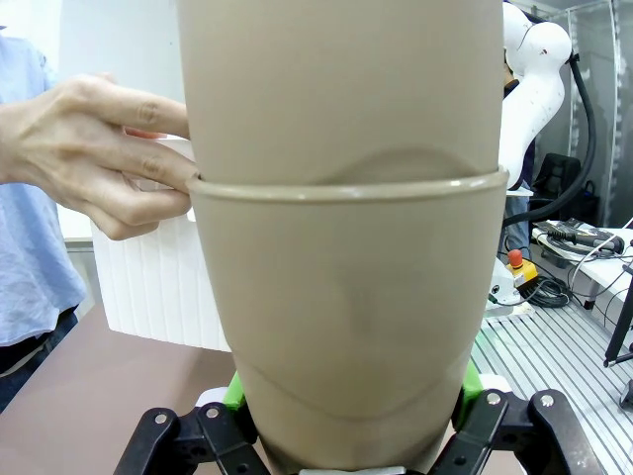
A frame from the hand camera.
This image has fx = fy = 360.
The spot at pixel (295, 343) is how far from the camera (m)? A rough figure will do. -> roughly 0.08 m
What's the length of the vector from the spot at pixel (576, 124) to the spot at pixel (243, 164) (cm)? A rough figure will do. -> roughly 375 cm
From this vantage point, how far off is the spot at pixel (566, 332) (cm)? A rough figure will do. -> roughly 67 cm
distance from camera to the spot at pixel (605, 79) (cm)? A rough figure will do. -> roughly 211 cm
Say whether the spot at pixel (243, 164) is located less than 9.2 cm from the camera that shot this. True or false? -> true
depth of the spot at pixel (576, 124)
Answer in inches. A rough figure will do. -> roughly 104 in
